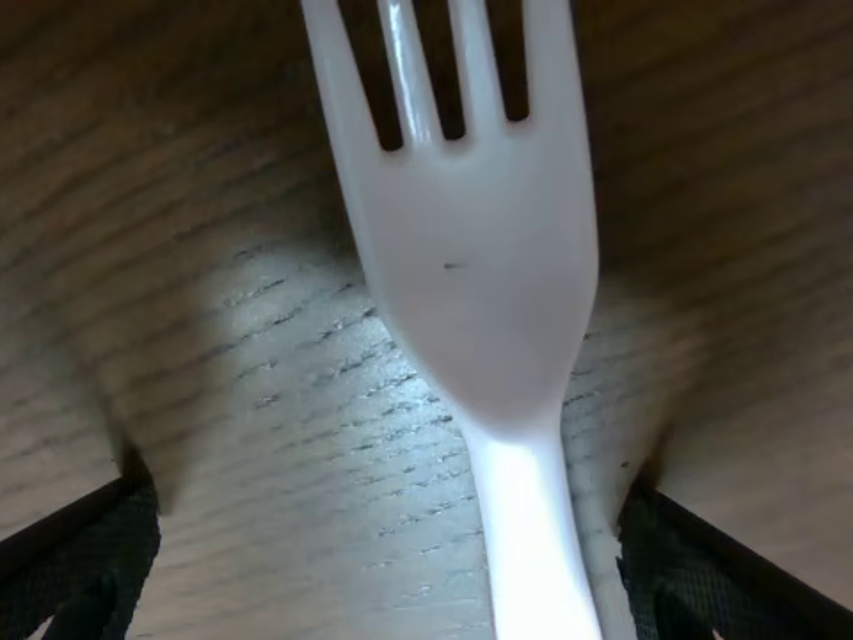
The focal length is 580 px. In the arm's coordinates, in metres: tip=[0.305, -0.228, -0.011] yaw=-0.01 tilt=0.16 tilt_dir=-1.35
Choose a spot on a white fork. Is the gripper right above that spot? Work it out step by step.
White fork: at (470, 207)
Where the gripper would land: (382, 521)
Offset right in the image: about 0.008 m
Offset up in the image: about 0.058 m
Image right, in the arm's axes = (cos(yaw), sin(yaw)) = (cos(-0.01), sin(-0.01)) = (1.000, -0.010)
Image up, in the arm's axes = (-sin(yaw), cos(yaw)) = (0.010, 1.000)
Move = offset right * image right + offset up * image up = 0.008 * (1.000, -0.010) + 0.058 * (0.010, 1.000) = (0.009, 0.058) m
Target = tip + move = (0.305, -0.228) + (0.009, 0.058) = (0.314, -0.170) m
Distance to move = sqrt(0.009^2 + 0.058^2) = 0.059 m
Lined up (within 0.02 m)? 0.059 >= 0.02, so no
